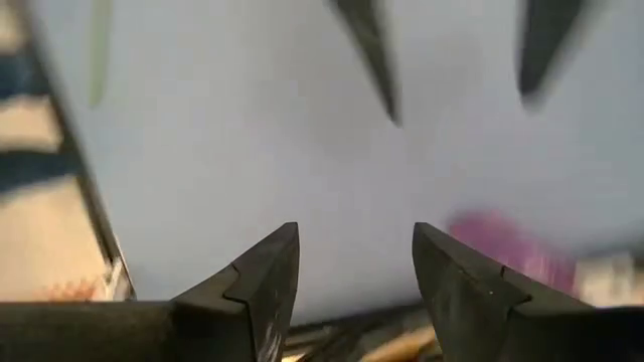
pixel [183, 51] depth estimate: 29.7 cm.
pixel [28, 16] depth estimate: 31.2 cm.
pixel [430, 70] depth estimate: 27.0 cm.
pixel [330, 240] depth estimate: 30.0 cm.
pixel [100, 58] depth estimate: 30.8 cm.
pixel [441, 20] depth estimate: 26.4 cm.
